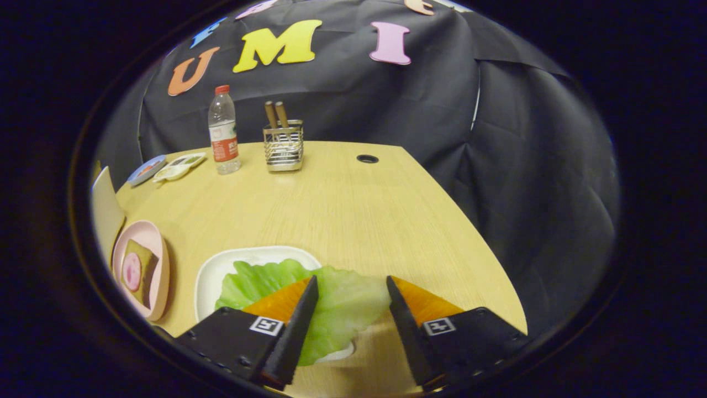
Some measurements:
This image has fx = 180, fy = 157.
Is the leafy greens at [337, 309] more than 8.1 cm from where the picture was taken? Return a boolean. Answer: true
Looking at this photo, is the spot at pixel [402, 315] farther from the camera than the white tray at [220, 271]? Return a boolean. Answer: false
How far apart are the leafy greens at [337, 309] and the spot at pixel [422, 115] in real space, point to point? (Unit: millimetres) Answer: 797 mm
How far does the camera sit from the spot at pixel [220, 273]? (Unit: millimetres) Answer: 134 mm
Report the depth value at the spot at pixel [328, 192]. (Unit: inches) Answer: 12 in
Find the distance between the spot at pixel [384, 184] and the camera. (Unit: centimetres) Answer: 35 cm
